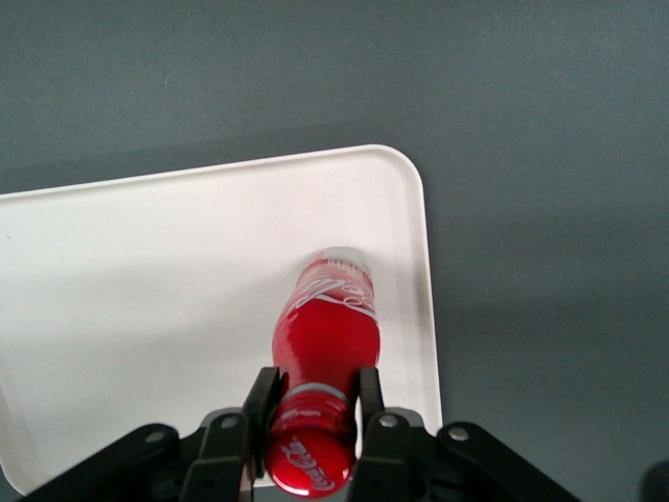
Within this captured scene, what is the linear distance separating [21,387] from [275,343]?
29.7 cm

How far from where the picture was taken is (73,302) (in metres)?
0.318

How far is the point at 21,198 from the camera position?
11.89 inches

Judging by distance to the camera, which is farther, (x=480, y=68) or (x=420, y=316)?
(x=420, y=316)

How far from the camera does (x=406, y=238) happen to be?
299mm

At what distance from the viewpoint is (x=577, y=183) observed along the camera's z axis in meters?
0.289

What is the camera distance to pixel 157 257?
1.012ft

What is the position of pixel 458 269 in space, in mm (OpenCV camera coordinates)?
(90, 13, 305)

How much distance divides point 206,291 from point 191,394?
0.092 meters

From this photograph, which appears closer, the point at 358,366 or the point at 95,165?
the point at 358,366

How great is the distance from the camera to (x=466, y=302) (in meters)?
0.310

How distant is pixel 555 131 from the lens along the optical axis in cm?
28.2

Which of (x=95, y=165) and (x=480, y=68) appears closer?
(x=480, y=68)

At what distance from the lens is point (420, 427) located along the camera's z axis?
110 mm

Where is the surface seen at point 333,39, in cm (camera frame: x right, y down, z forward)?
(-0.4, -14.5, 27.3)

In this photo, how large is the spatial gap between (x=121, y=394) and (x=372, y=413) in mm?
301

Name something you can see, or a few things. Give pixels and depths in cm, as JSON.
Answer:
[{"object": "pale pinkish-beige tray", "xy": [157, 293], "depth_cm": 31.5}, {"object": "coke bottle", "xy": [322, 335], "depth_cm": 16.3}]

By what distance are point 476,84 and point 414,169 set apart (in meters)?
0.072
